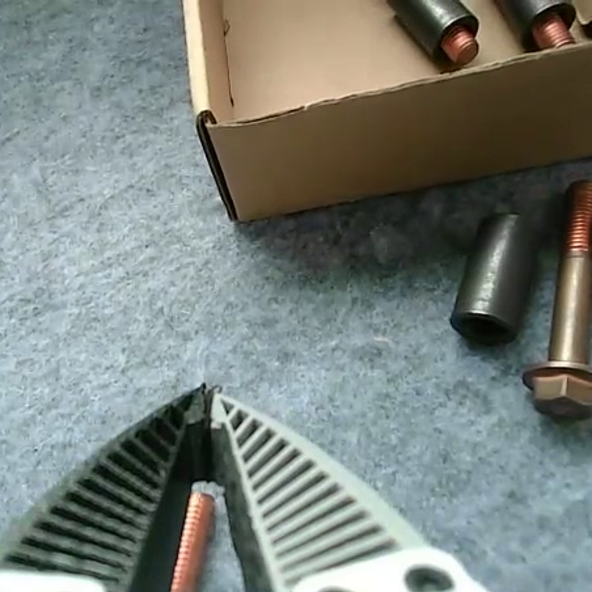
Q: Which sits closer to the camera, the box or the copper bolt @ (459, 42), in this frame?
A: The box is closest.
